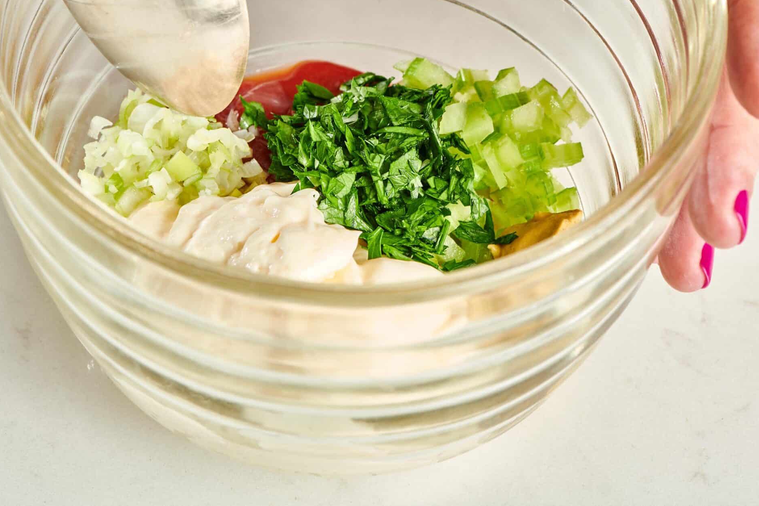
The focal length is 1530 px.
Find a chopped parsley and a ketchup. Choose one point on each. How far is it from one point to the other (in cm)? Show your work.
Chopped parsley: at (383, 166), depth: about 35.0 cm
Ketchup: at (284, 93), depth: about 38.4 cm
Gap across the image: about 3.0 cm
Depth gap = 38.4 - 35.0 = 3.4 cm
Total distance = sqrt(gap across the image^2 + depth gap^2) = sqrt(3.0^2 + 3.4^2) = 4.5 cm
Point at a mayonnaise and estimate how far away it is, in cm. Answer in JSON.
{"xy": [272, 237], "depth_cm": 31.3}
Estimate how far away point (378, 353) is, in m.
0.272
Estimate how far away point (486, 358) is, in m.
0.282
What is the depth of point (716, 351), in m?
0.361
